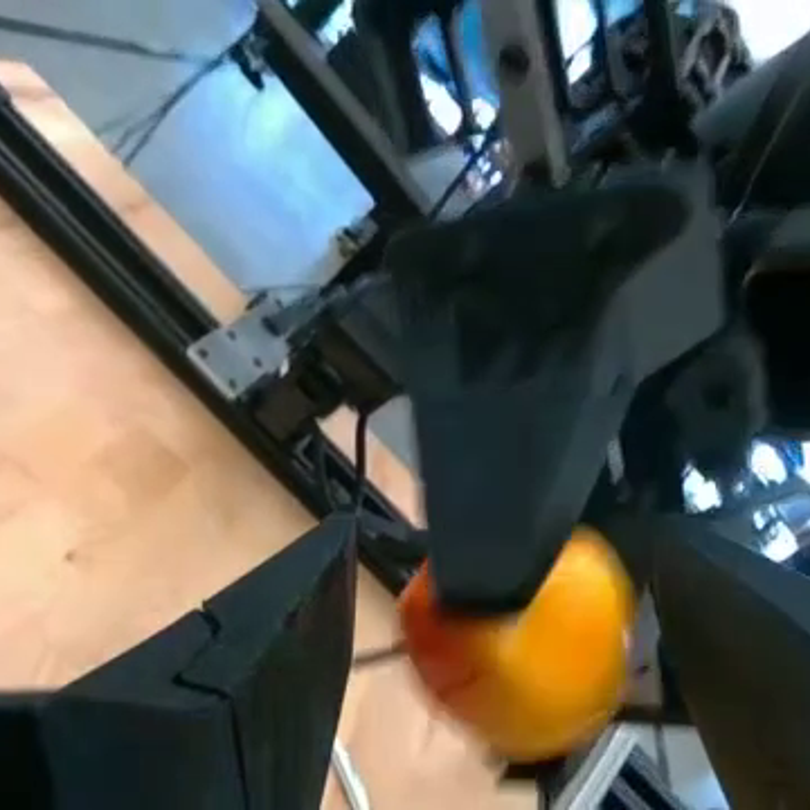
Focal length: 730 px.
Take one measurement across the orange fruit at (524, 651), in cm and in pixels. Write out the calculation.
Real size: about 2.8 cm
Opposite edges: (420, 678), (629, 626)
Size in pixels = sqrt((629 - 420)^2 + (678 - 626)^2) = 215 px
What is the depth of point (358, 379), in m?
0.55
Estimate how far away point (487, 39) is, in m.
0.13
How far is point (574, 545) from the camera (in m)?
0.10
